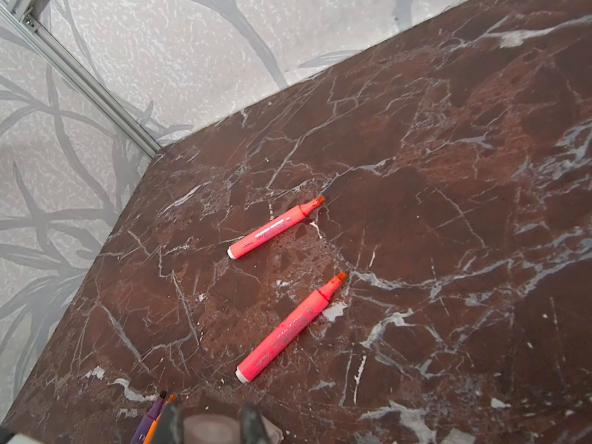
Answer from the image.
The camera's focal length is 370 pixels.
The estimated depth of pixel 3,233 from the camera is 23.2 inches.
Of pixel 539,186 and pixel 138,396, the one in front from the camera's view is pixel 539,186.
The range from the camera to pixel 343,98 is 19.9 inches.
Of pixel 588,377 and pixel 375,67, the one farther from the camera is pixel 375,67.
